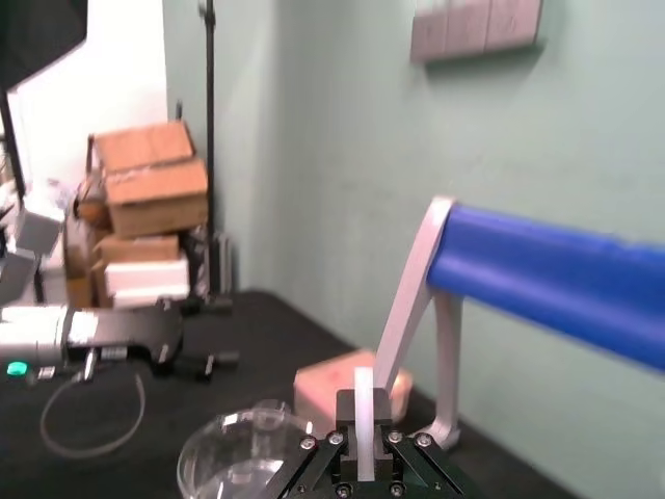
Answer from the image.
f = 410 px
Q: The surface at <269, 273> is how far from the surface at <78, 180> in centimeters?
A: 154 cm
Q: The surface at <607, 67> is how far from the camera in centimeters?
A: Roughly 57 cm.
Q: The surface at <26, 90> is how far from the surface at <60, 182> in centimeters?
A: 48 cm or so.
Q: Estimate depth: the surface at <26, 90>. Answer in centimeters.
A: I'd say 211 cm.
Q: So how far away from us is the surface at <269, 273> in this picture in centimeters?
A: I'd estimate 151 cm.
Q: In three-dimensional space, how far apart are the surface at <607, 67> and the surface at <162, 191> in centimeters?
A: That's roughly 155 cm.
Q: Which is farther away in this picture, the surface at <162, 191> or the surface at <308, 271>?
A: The surface at <162, 191> is the farther one.
Q: What depth does the camera see the surface at <60, 182> at in centimeters?
A: Somewhere near 227 cm.
